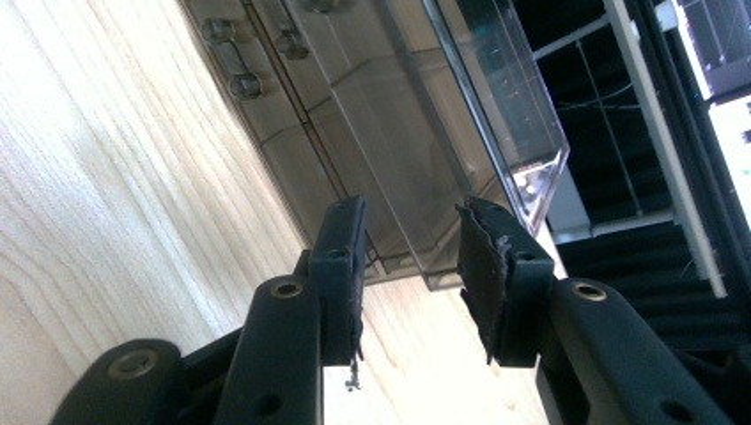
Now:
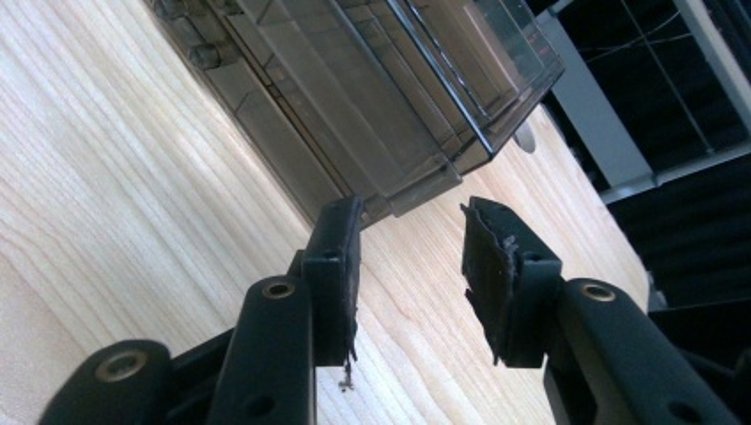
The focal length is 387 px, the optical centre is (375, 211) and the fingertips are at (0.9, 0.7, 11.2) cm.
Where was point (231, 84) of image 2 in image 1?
[265, 117]
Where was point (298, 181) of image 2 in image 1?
[316, 224]
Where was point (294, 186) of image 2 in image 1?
[308, 225]
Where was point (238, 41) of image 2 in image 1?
[283, 78]
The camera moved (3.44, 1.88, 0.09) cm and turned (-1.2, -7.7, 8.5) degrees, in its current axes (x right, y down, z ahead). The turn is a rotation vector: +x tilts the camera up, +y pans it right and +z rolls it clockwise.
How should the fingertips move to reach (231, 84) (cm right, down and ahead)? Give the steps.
Same point in image 1: (265, 117)
Lens distortion: small
Corrected for the turn = (265, 117) rotated by (1.2, 7.7, -8.5) degrees = (306, 125)
Disparity in x = 306 - 231 = 75 px
Pixels from centre = 306 - 375 = -69 px
Depth = (focal length × move right - pixels from centre × move ahead) / disparity = (387 × 3.44 - (-69) × 0.09) / 75 = (1331.28 - (-6.21)) / 75 = 1337.49 / 75 = 17.8 cm
Right of the camera = (x - centre x) × depth / focal length = (231 - 375) × 17.8 / 387 = -6.6 cm
Down from the camera = (y - centre y) × depth / focal length = (84 - 211) × 17.8 / 387 = -5.8 cm
Offset = (right, down, depth) - fingertips = (-6.6, -5.8, 17.8) - (0.9, 0.7, 11.2) = (-7.5, -6.5, 6.6) cm
Is that point where the fingertips would close? no
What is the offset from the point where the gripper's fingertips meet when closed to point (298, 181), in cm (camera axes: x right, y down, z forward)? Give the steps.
Same point in image 1: (316, 224)
Lens distortion: small
Corrected for the turn = (316, 224) rotated by (1.2, 7.7, -8.5) degrees = (370, 220)
Disparity in x = 370 - 298 = 72 px
Pixels from centre = 370 - 375 = -5 px
Depth = (focal length × move right - pixels from centre × move ahead) / disparity = (387 × 3.44 - (-5) × 0.09) / 72 = (1331.28 - (-0.45)) / 72 = 1331.73 / 72 = 18.5 cm
Right of the camera = (x - centre x) × depth / focal length = (298 - 375) × 18.5 / 387 = -3.7 cm
Down from the camera = (y - centre y) × depth / focal length = (181 - 211) × 18.5 / 387 = -1.4 cm
Offset = (right, down, depth) - fingertips = (-3.7, -1.4, 18.5) - (0.9, 0.7, 11.2) = (-4.6, -2.1, 7.3) cm
Is that point where the fingertips would close? no
